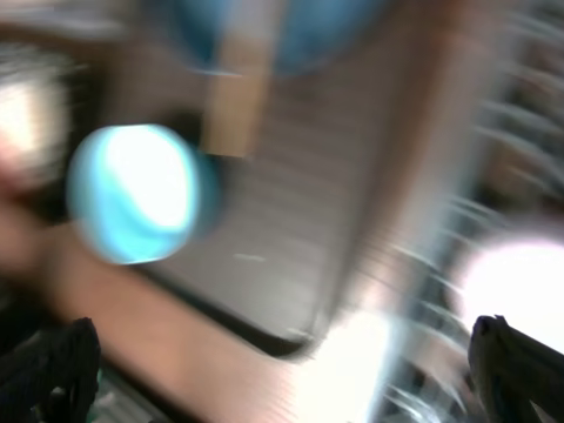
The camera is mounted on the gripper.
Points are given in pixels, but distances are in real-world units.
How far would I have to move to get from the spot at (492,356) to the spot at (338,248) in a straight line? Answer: 21.0 centimetres
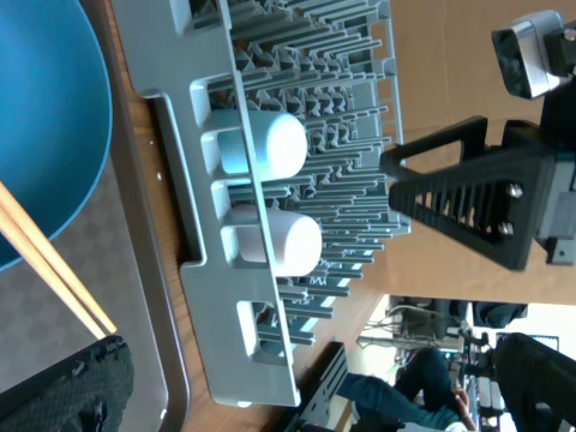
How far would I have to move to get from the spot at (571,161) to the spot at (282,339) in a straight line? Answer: 25.8 centimetres
